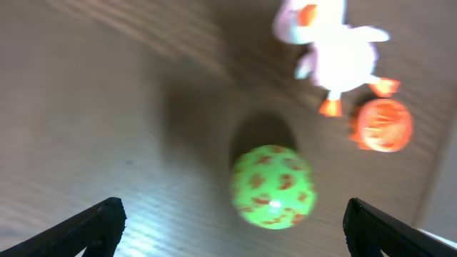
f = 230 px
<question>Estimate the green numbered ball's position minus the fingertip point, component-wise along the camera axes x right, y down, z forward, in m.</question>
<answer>[0.031, 0.010, 0.064]</answer>
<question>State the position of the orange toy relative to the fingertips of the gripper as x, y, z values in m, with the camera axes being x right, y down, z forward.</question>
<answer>[0.148, -0.041, 0.126]</answer>
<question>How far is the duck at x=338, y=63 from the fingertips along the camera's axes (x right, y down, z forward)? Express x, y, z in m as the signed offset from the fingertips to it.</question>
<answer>[0.097, -0.091, 0.108]</answer>
